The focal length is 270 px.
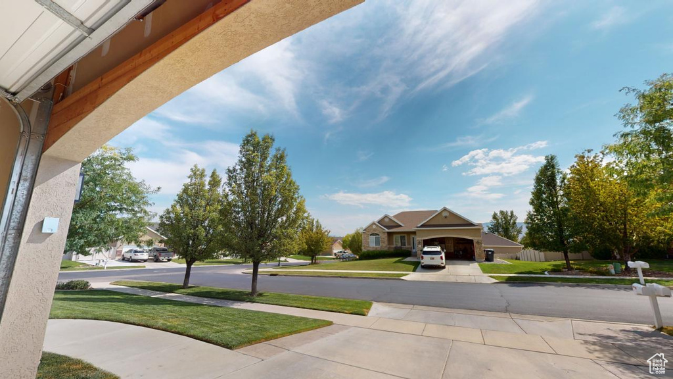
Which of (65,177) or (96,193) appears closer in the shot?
(65,177)

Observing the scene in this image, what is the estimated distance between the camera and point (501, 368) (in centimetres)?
461

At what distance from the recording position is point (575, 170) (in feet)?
67.4

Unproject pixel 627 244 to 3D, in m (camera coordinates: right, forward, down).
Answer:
(20.35, 18.70, 3.84)

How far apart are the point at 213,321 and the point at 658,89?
14648mm

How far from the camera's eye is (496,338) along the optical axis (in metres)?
6.25

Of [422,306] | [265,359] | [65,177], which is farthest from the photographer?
[422,306]

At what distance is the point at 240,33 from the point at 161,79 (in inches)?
43.1

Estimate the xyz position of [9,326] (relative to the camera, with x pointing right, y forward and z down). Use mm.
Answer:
(-3760, 3074, 1576)

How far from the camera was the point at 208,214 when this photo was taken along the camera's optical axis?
14500mm

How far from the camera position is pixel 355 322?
25.5 feet

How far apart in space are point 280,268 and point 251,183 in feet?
65.4

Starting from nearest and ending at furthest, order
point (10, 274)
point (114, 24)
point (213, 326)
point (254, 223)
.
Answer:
point (114, 24)
point (10, 274)
point (213, 326)
point (254, 223)

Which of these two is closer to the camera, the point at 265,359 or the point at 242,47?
the point at 242,47

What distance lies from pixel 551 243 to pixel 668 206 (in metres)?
14.7

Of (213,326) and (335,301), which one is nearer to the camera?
(213,326)

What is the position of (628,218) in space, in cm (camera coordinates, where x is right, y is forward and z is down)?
(2027, 1855, 198)

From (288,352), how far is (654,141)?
11.6 metres

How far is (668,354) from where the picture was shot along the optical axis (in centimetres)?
525

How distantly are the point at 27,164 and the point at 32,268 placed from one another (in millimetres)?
1314

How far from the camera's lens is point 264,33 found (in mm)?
2355

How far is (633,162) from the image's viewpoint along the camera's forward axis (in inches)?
348

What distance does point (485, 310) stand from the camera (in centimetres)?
928
